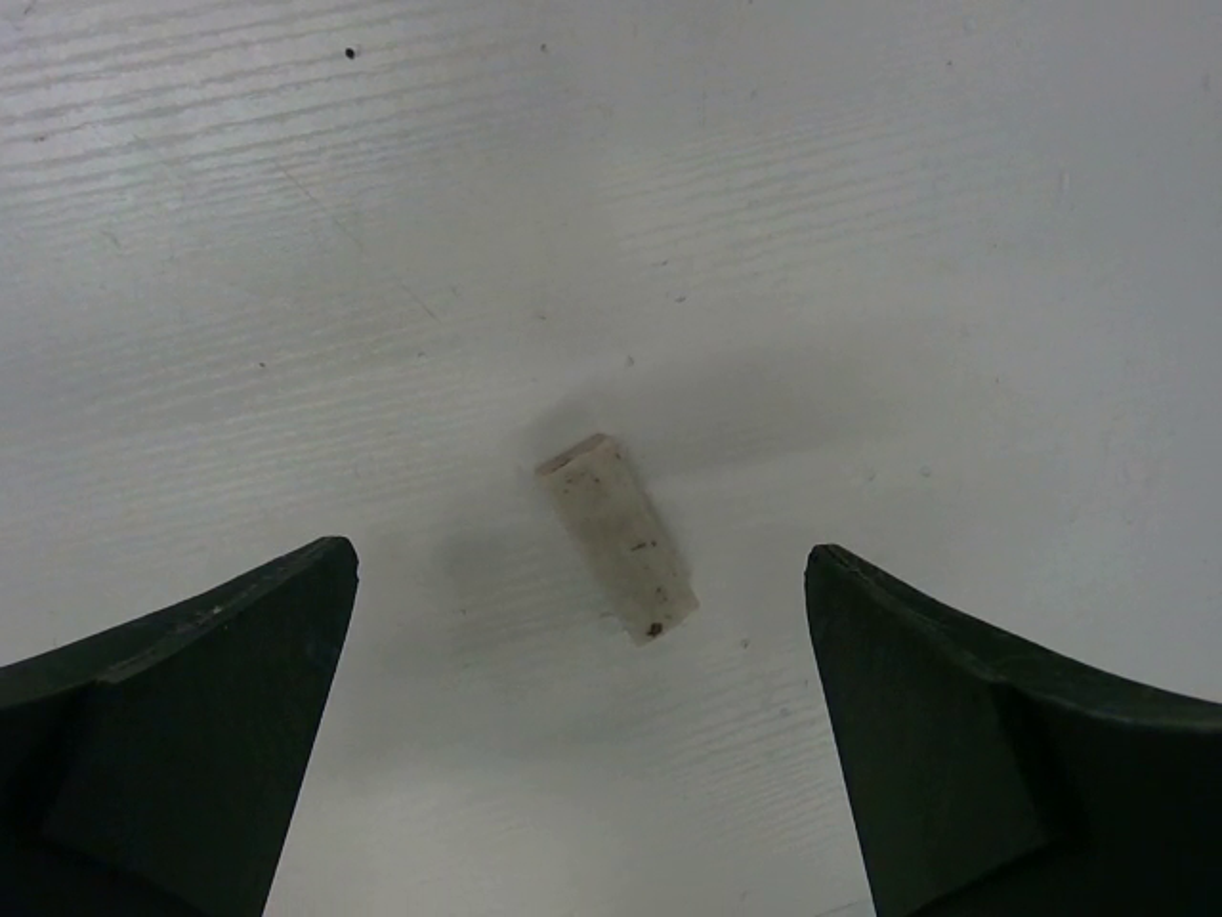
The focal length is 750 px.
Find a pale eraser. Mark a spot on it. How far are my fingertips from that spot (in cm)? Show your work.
Where the fingertips would meet: at (576, 555), depth ≈ 14.9 cm
Pale eraser: at (608, 514), depth ≈ 18.7 cm
Ahead = object depth - fingertip depth = 18.7 - 14.9 = 3.8 cm
Right of the fingertips ≈ 0.7 cm
Down from the fingertips ≈ -0.6 cm
Straight-line distance = √(ahead² + right² + down²) = √(3.8² + 0.7² + (-0.6)²) = 3.9 cm
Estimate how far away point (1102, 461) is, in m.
0.223
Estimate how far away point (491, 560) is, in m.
0.195
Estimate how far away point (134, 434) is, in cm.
17.1
